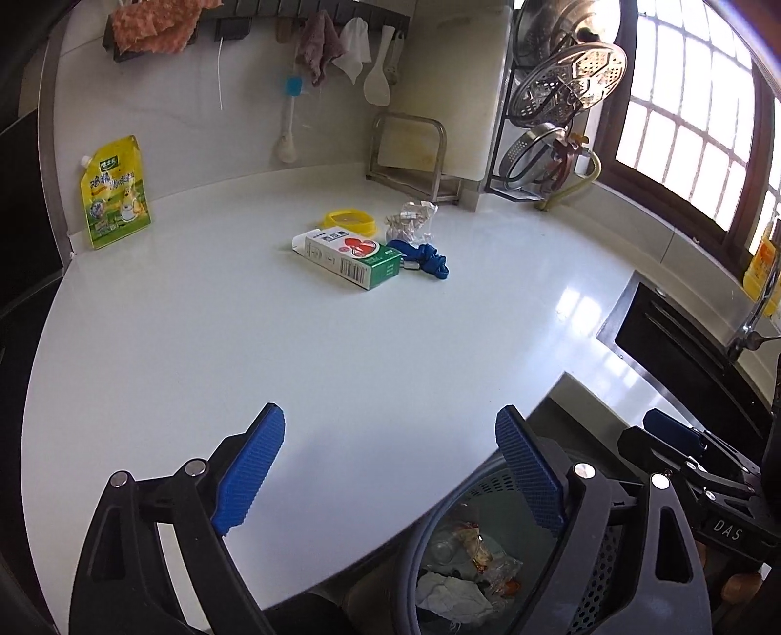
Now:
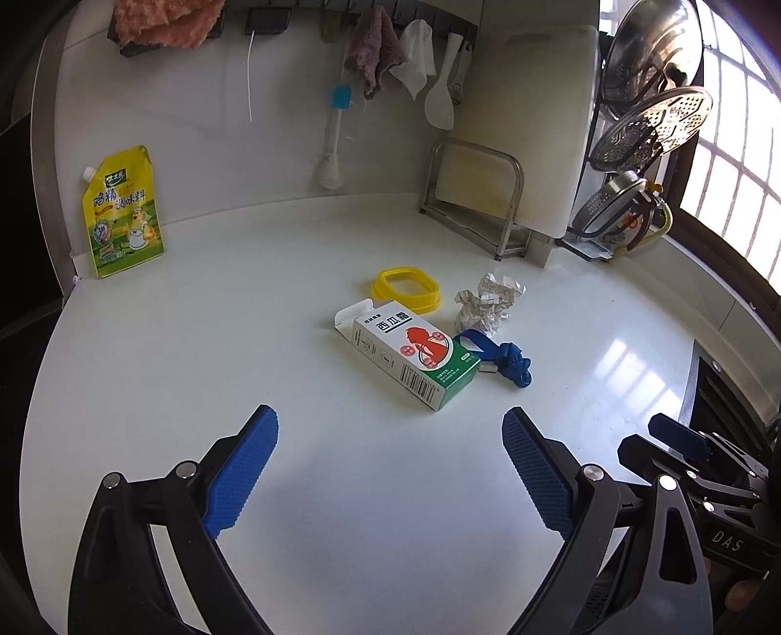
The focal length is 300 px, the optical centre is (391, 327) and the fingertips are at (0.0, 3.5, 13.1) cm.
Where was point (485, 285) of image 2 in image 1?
[405, 208]
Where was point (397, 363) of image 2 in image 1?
[337, 259]
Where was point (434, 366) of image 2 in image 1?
[363, 256]
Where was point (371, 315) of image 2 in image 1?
[318, 234]
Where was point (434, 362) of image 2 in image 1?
[363, 254]
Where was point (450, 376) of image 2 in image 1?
[375, 261]
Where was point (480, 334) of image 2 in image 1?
[403, 243]
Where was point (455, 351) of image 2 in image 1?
[380, 249]
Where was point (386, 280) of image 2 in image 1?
[332, 218]
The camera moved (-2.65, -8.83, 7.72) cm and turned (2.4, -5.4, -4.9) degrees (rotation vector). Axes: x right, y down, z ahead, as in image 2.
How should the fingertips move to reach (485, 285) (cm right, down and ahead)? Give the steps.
In image 1: (405, 208)
Lens distortion: too large to triangulate
Estimated depth: about 27.2 cm
Right of the camera: about 9.0 cm
Down from the camera: about -3.9 cm
Offset = (right, down, depth) - fingertips = (9.0, -3.9, 27.2) - (0.0, 3.5, 13.1) = (9.0, -7.4, 14.1) cm
Would closing now pinch that exact spot? no
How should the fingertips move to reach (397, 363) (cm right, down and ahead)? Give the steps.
In image 1: (337, 259)
Lens distortion: small
Without the rotation = (337, 259) rotated by (-2.4, 5.4, 4.9) degrees = (371, 270)
Shift in y = 270 - 363 = -93 px
Pixels from centre = 270 - 327 = -57 px
Depth = (focal length * move down - pixels from centre * move ahead) / shift = (300 * (-8.83) - (-57) * 7.72) / (-93) = (-2649 - (-440.04)) / (-93) = -2208.96 / (-93) = 23.8 cm
Right of the camera = (x - centre x) * depth / focal length = (397 - 391) * 23.8 / 300 = 0.5 cm
Down from the camera = (y - centre y) * depth / focal length = (363 - 327) * 23.8 / 300 = 2.9 cm
Offset = (right, down, depth) - fingertips = (0.5, 2.9, 23.8) - (0.0, 3.5, 13.1) = (0.5, -0.6, 10.7) cm
Would closing now pinch that exact spot? no
